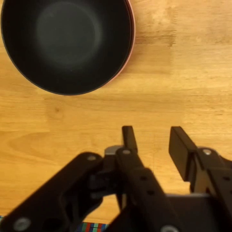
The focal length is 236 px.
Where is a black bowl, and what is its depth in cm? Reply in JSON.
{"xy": [68, 41], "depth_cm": 40.2}
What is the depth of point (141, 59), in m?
0.397
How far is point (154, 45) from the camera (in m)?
0.386
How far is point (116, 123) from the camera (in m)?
0.444
